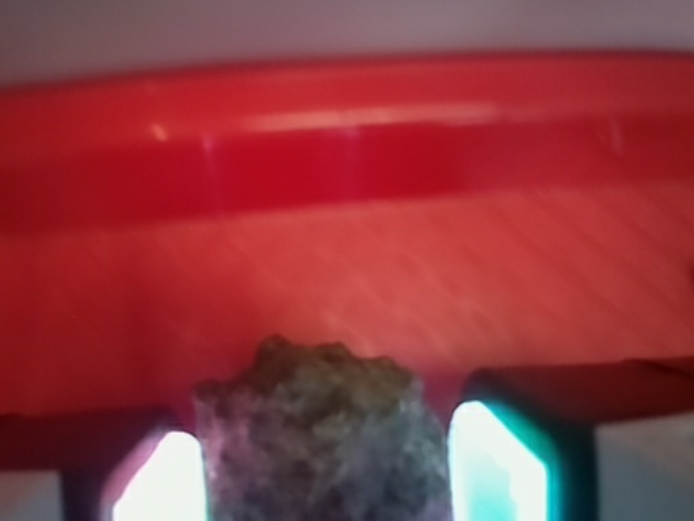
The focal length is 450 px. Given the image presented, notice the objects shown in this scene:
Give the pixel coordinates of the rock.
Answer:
[321, 460]

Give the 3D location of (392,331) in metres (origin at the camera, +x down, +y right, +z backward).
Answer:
(0.016, 0.010, -0.099)

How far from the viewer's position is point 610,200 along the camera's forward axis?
0.352 feet

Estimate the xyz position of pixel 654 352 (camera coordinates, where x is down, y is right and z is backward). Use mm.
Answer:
(21, 71, -101)

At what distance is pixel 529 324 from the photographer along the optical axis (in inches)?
3.97

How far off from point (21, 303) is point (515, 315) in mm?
111

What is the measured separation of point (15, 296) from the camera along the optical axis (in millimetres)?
94

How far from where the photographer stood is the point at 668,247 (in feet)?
0.35

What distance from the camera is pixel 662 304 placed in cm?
10.4

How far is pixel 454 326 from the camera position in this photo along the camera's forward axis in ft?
0.33

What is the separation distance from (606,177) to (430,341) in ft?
0.19

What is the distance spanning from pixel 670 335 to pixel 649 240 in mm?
23

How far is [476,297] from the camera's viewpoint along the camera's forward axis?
102 mm

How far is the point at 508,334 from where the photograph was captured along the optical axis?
0.10m

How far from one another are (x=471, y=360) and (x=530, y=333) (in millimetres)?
15
